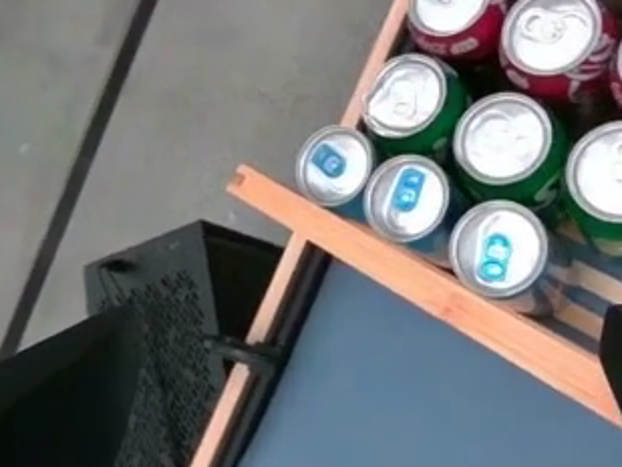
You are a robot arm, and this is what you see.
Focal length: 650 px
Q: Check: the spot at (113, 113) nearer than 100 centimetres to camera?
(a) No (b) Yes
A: a
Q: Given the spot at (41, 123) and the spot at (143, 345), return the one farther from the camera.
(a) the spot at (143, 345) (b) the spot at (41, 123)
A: b
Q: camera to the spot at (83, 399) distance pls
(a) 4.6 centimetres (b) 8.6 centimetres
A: b
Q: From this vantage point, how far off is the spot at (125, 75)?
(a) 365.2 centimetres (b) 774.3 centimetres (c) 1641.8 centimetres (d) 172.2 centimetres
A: d
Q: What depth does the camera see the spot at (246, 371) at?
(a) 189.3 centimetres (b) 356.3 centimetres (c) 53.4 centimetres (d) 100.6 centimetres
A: c
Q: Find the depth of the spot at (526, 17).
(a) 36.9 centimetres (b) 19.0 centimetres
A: a
